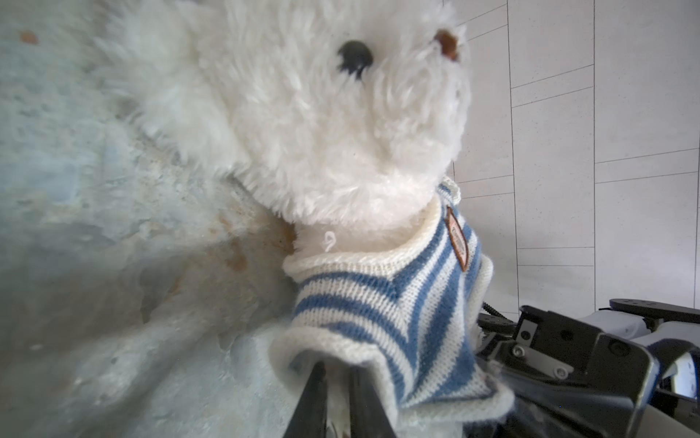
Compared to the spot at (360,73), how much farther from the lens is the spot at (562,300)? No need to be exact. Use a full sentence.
The depth offset of the spot at (562,300) relative to the spot at (360,73) is 466 mm.
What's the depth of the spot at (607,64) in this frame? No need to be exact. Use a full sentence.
From the viewpoint of this photo, the spot at (607,64) is 457 mm away.
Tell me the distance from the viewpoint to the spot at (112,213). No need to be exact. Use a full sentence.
Measured from the camera, the spot at (112,213) is 84 mm away.
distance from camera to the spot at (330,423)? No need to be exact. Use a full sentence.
The spot at (330,423) sits 80 mm from the camera.
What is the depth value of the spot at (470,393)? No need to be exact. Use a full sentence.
The photo places the spot at (470,393) at a depth of 100 mm.
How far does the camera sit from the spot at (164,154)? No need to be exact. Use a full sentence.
The distance between the lens and the spot at (164,154) is 99 mm.
